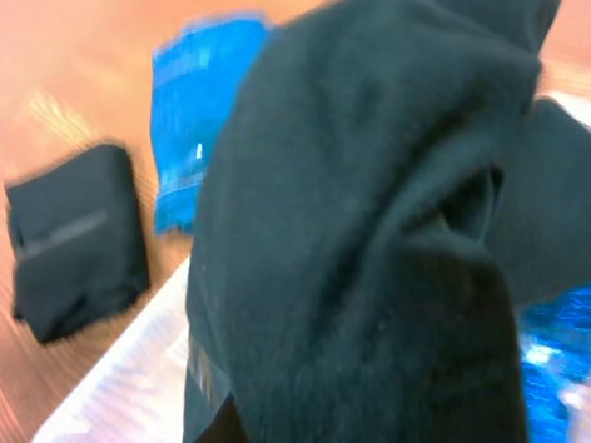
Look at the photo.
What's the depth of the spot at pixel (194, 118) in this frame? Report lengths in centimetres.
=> 48.3 cm
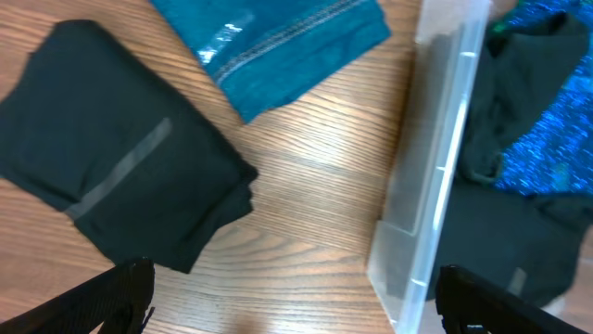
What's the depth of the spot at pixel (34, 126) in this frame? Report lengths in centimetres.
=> 26.6 cm
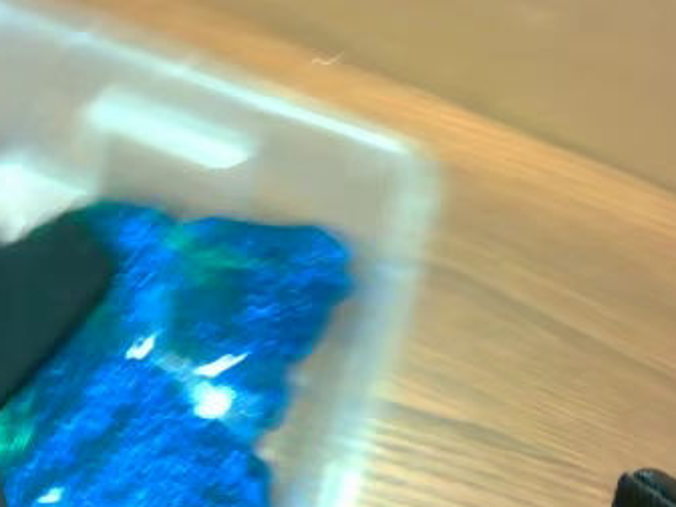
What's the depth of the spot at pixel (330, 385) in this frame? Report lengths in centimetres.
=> 40.4 cm
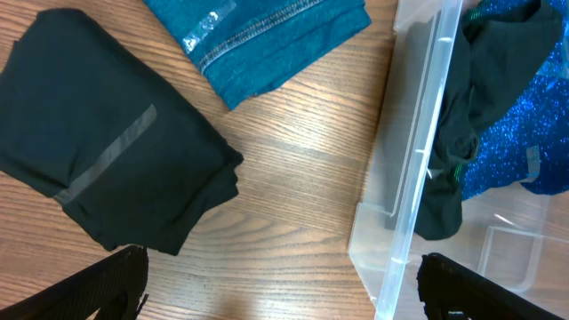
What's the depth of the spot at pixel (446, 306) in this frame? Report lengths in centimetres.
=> 8.2 cm
